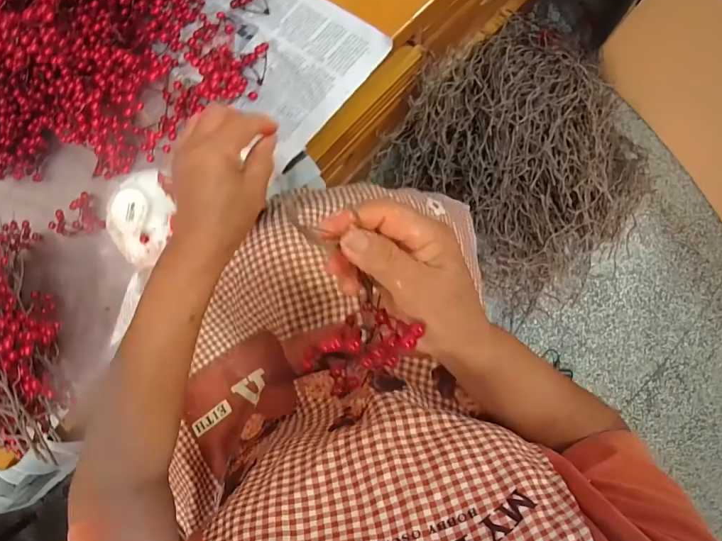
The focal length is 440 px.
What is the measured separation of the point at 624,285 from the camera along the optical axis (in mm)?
886

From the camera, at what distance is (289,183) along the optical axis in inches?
24.98

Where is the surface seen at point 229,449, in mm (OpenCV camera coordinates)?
(-155, 223, 490)

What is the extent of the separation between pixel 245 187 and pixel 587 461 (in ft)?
1.05

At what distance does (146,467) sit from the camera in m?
0.28

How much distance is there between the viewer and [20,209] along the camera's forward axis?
483 millimetres

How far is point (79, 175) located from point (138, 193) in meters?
0.16

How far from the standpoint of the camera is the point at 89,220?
1.505ft

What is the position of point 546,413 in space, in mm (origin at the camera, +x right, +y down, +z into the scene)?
(149, 108, 306)

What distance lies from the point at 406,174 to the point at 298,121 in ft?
1.30

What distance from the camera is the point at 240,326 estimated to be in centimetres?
50.4

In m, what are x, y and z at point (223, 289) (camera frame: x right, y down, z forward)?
(-0.162, 0.023, 0.497)

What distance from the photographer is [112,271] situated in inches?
18.25

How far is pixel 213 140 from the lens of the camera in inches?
11.45

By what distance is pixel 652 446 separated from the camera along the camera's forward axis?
861 mm

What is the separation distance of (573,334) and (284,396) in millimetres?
709
